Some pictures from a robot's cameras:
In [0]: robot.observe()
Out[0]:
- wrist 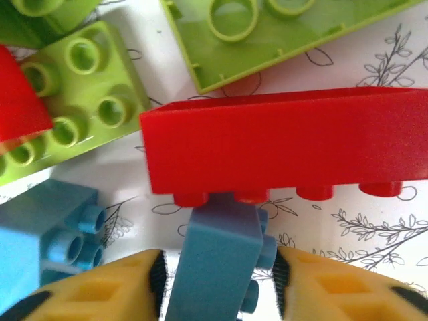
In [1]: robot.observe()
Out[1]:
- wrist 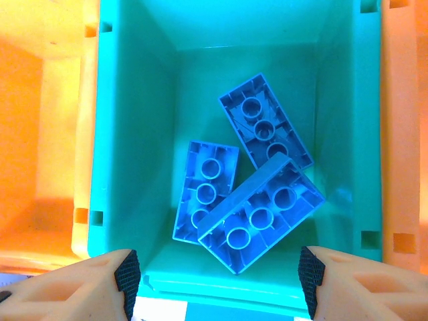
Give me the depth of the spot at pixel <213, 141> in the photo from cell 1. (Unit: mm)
~186 mm

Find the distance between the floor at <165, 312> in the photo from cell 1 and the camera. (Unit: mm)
~192 mm

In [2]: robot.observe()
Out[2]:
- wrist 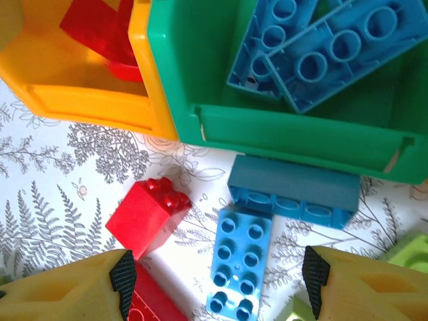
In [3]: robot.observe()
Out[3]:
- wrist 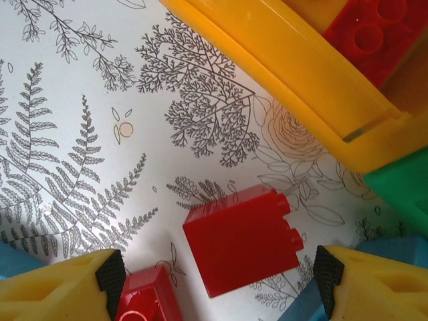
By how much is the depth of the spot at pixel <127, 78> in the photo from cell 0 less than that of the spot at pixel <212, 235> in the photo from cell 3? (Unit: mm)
28 mm

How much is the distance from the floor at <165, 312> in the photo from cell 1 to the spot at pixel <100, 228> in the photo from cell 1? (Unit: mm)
~112 mm

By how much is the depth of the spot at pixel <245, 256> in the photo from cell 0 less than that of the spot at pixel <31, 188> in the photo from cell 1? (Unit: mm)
144 mm

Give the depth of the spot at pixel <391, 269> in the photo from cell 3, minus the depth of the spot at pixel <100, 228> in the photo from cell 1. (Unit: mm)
-46 mm

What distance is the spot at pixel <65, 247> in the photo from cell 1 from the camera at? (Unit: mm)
~176 mm

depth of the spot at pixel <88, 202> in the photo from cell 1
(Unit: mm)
~120 mm

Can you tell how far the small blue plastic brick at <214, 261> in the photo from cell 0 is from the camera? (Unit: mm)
~69 mm

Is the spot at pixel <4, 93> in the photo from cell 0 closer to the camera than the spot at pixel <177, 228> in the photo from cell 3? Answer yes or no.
yes

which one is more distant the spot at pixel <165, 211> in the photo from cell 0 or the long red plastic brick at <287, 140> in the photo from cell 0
the spot at pixel <165, 211> in the photo from cell 0

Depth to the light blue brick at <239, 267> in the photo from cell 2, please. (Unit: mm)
~152 mm

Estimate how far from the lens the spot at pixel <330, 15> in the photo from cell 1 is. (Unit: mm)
~138 mm

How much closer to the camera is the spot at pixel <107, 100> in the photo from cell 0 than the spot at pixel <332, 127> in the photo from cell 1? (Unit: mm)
56 mm

